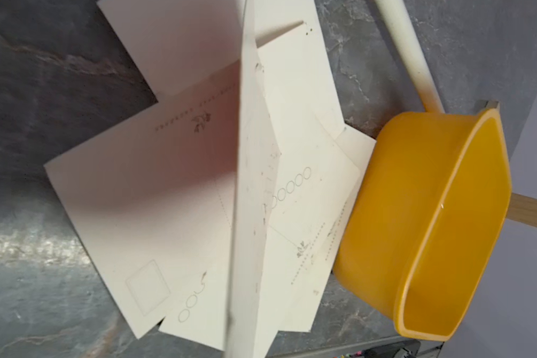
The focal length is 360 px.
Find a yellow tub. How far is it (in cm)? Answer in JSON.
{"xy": [432, 202], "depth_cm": 22.7}
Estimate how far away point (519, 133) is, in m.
0.641
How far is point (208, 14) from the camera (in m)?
0.153
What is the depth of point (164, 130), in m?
0.156
